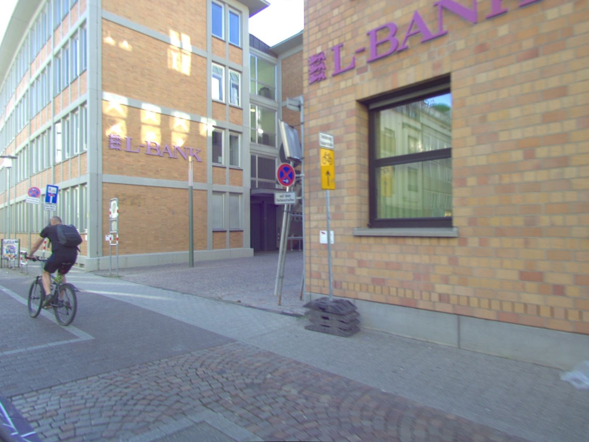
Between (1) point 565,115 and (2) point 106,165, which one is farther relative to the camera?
(2) point 106,165

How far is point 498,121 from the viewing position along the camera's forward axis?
4.46 m

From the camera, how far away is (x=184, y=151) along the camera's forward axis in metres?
17.2

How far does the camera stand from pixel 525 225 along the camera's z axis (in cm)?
431

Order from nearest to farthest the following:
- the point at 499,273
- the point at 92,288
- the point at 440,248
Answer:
the point at 499,273 < the point at 440,248 < the point at 92,288

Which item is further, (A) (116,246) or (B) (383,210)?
(A) (116,246)

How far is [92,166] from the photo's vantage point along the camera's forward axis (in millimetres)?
14233

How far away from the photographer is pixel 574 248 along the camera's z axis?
3991 mm

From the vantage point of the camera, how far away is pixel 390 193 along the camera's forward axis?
6133 mm

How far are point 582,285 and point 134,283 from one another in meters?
10.9

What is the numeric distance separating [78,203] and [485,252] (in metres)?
16.1

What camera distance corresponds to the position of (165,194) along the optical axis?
16.5m

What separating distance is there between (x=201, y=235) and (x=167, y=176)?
315cm

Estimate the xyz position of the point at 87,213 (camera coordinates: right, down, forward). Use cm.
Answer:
(-842, -32, 1479)

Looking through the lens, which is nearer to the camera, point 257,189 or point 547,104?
point 547,104

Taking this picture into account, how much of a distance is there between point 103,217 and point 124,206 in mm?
942

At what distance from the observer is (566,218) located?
158 inches

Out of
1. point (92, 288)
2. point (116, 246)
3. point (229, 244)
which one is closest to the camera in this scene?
point (92, 288)

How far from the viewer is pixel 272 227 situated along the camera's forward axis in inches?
1020

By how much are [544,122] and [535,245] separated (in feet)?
4.42

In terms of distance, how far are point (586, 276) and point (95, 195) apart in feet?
49.4

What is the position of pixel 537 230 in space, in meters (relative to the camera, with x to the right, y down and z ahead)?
(2.74, 0.10, 4.18)

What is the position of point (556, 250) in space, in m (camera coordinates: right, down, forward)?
(2.88, 0.32, 4.09)
